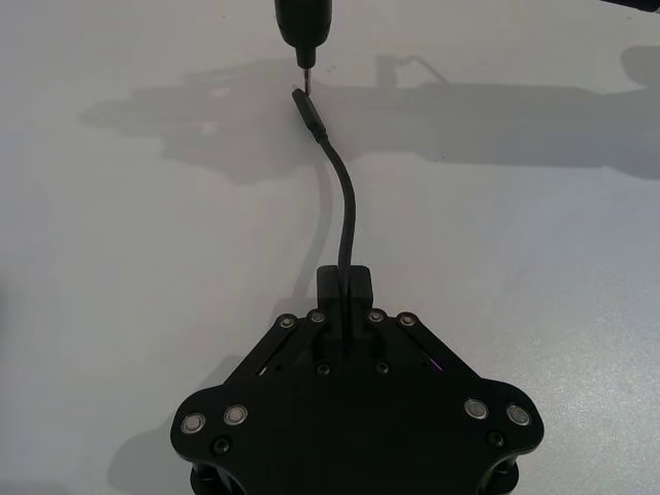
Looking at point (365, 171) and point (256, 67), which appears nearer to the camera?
point (365, 171)

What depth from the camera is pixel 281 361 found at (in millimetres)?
125

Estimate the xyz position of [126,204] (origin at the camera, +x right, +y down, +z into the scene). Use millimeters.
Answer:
(-93, -17, 183)

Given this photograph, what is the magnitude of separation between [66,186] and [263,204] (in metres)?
0.090

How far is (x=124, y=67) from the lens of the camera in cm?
24.0

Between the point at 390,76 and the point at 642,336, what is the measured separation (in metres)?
0.185

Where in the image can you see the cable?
[349, 211]

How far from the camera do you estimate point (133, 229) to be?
6.91 inches

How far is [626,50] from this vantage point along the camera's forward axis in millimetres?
259

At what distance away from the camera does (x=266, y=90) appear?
235 mm

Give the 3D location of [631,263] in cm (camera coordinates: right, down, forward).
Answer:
(13.7, 1.0, 18.4)

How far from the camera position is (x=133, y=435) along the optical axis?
0.425 ft

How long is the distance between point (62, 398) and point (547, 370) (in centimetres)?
17.4

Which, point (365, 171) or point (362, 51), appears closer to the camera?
point (365, 171)

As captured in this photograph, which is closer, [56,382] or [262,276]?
[56,382]

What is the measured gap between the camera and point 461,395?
0.102 metres

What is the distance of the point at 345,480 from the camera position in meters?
0.082

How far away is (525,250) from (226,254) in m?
0.134
